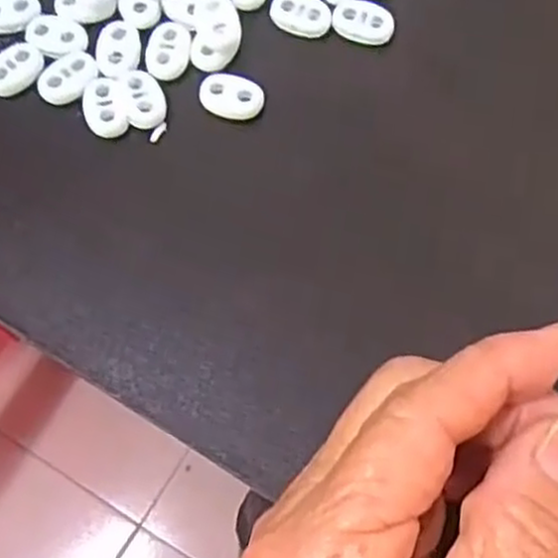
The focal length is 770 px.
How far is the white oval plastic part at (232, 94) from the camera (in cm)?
27.2
